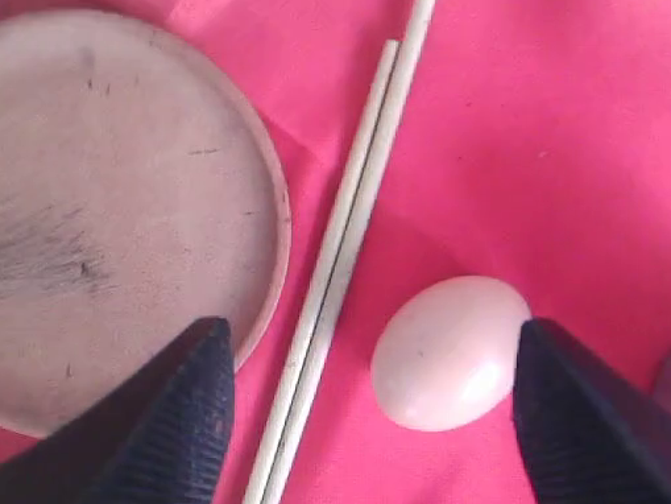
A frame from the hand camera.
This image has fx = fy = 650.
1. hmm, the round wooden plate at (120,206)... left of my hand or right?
left
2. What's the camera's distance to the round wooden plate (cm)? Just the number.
23.2
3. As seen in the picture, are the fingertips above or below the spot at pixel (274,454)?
above
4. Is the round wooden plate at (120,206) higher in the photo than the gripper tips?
yes
